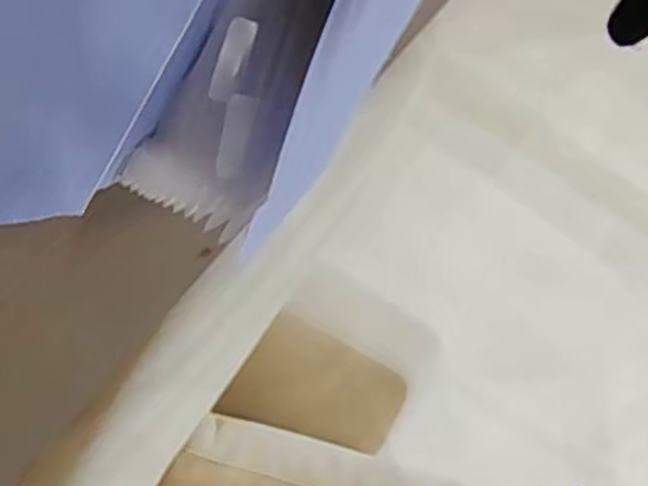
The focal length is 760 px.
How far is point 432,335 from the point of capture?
58.0 centimetres

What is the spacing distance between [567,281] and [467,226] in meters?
0.096

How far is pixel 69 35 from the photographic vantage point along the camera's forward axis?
20.2 cm

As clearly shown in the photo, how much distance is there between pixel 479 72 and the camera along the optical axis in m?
0.707

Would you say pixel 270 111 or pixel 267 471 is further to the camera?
pixel 267 471

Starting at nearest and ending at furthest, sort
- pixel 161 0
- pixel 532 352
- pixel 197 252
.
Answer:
pixel 161 0
pixel 197 252
pixel 532 352

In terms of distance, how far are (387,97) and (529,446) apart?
1.054ft

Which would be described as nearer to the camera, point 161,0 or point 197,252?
point 161,0

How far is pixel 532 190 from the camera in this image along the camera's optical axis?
2.157ft

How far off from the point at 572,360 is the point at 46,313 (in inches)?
16.33

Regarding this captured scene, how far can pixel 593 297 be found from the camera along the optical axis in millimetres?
619

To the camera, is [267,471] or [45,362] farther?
[267,471]

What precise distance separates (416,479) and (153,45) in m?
0.390

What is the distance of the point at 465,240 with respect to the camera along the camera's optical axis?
624 millimetres

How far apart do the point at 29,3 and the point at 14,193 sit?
0.062 meters

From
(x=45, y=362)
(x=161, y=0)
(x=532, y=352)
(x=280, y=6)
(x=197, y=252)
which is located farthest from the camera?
(x=532, y=352)

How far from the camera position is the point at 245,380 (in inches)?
21.75

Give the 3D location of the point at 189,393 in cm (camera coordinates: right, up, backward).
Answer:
(-9.5, -10.9, -54.1)

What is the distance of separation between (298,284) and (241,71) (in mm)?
314

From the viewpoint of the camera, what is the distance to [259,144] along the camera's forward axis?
29.2 cm

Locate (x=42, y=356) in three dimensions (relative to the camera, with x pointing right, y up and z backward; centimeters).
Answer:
(-13.1, -5.4, -35.8)

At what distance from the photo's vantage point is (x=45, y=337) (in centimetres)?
34.3

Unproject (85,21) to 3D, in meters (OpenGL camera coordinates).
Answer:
(-0.061, 0.056, -0.205)
